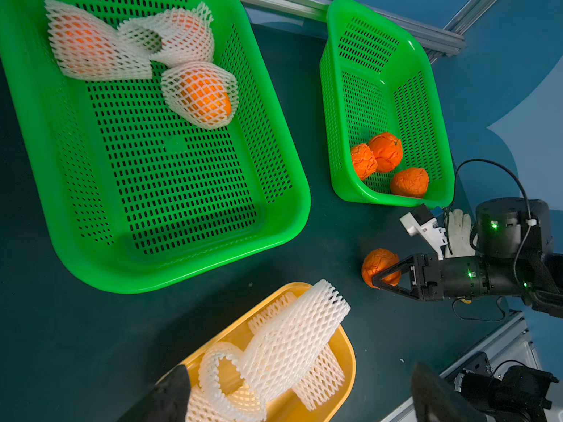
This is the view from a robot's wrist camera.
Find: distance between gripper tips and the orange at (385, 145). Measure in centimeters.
roughly 43.4 cm
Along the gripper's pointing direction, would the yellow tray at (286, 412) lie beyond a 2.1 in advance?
Yes.
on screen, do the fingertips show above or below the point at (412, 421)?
In the photo, the fingertips are above the point at (412, 421).
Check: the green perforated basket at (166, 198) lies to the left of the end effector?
Yes.
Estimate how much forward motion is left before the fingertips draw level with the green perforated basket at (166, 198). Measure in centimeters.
Still 24.9 cm.
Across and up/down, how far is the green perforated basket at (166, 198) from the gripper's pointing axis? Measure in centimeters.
Move the gripper 18.2 cm left and 2.9 cm down.
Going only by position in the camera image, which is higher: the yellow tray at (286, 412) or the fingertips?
In the camera image, the fingertips appear higher than the yellow tray at (286, 412).
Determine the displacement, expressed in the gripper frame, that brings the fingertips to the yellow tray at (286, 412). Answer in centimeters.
The hand-frame displacement from the fingertips to the yellow tray at (286, 412) is 1.9 cm left, 27.8 cm down and 13.0 cm forward.
